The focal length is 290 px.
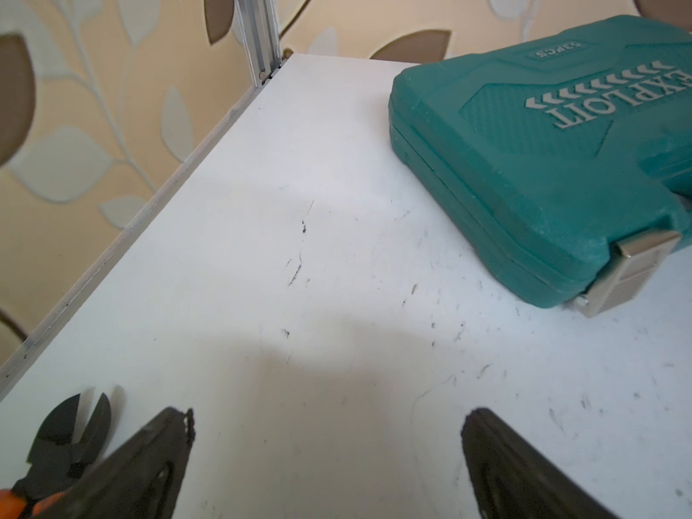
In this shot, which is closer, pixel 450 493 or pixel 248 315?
pixel 450 493

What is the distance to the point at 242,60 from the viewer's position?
1.275ft

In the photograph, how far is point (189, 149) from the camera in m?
0.329

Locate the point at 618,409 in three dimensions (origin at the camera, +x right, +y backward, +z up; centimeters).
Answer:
(13.0, -14.8, -6.8)

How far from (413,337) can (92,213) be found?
0.280m

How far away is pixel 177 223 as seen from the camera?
0.712 ft

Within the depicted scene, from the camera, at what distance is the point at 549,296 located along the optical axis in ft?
0.523

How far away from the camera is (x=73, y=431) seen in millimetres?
136

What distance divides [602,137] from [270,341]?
0.729ft

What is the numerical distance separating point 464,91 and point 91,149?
0.298m

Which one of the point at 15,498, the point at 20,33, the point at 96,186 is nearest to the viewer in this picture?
the point at 15,498

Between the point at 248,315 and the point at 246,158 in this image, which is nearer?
the point at 248,315

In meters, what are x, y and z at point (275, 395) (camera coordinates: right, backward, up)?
(-0.037, -0.150, -0.067)

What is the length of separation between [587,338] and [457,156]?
0.119 metres

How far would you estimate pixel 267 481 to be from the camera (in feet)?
0.424

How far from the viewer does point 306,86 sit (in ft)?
1.097

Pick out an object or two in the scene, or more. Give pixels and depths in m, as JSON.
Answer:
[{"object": "teal tool case", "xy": [564, 148], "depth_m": 0.173}]

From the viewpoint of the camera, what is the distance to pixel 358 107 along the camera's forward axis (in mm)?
307
